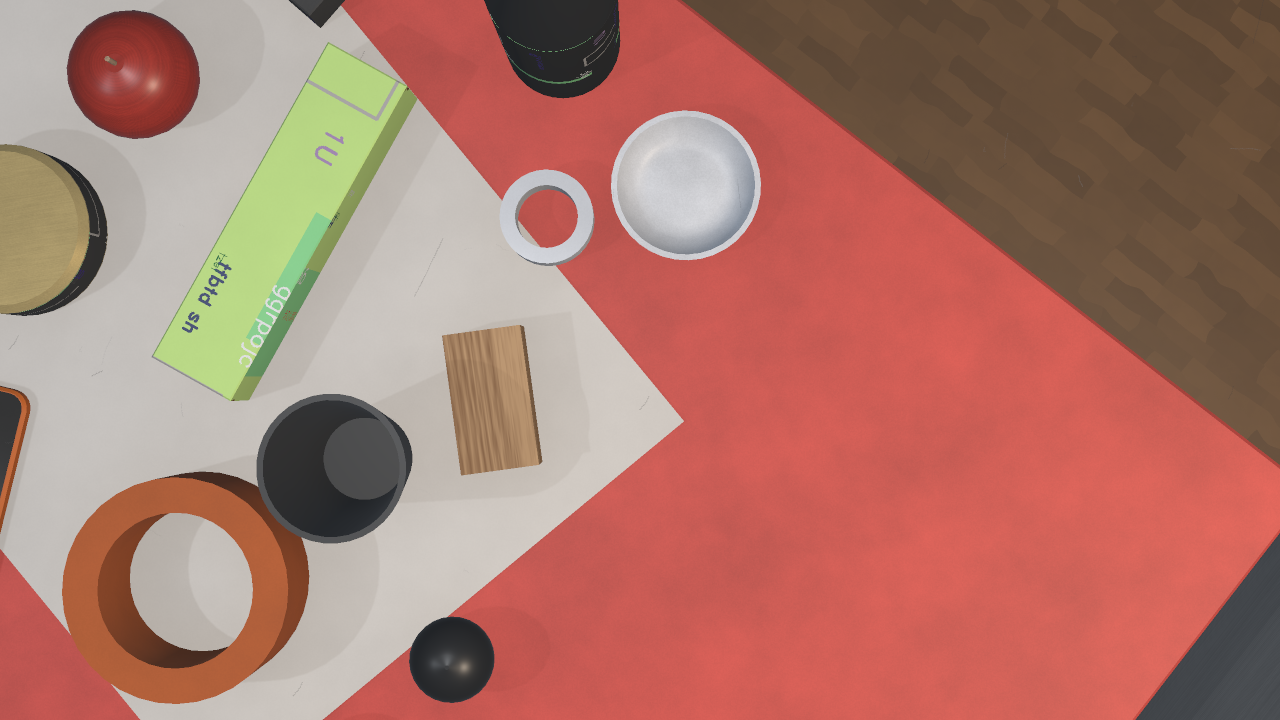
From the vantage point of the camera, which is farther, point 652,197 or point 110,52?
point 652,197

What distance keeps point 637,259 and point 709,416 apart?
0.295ft

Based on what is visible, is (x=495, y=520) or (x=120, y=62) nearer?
(x=120, y=62)

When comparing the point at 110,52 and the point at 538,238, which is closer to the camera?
the point at 110,52

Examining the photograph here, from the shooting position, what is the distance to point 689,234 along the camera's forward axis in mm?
800

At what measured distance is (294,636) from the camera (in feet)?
2.626

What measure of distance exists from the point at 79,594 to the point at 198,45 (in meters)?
0.287

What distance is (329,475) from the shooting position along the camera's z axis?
2.616ft

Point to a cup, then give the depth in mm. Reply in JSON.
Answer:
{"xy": [332, 468], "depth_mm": 797}

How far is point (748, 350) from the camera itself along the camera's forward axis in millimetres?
803

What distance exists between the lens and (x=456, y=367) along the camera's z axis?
774mm

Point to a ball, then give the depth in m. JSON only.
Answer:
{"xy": [451, 659], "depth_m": 0.758}

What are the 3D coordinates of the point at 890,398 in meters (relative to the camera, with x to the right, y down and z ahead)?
(0.131, 0.020, 0.803)

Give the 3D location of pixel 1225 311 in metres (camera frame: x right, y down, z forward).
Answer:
(0.608, -0.050, 1.600)

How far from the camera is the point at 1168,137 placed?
63.08 inches

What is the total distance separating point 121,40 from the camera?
0.747 metres

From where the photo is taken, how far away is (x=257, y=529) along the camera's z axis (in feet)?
2.470

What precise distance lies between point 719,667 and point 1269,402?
101.2 centimetres

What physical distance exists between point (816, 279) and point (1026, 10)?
0.916m
